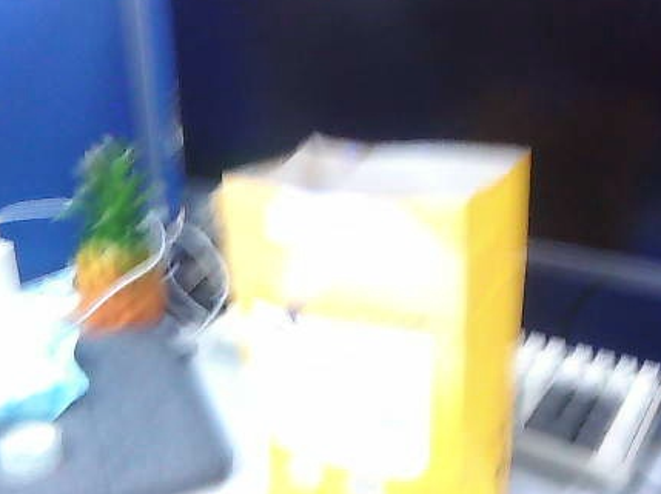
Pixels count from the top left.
Estimate how far the bag @ <392, 365> lies from the spot at pixel <469, 263> in the physical scene. A rough figure will do. Reply in plain English.
Straight line: 7 cm.
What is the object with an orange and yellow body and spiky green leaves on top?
It is a pineapple, or a decoration that looks like one.
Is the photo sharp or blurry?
The photo is blurry, and some bright areas are washed out.
Is the bag @ <392, 365> less than 25 cm out from the lens? Return a boolean.
false
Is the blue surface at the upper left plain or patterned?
Plain
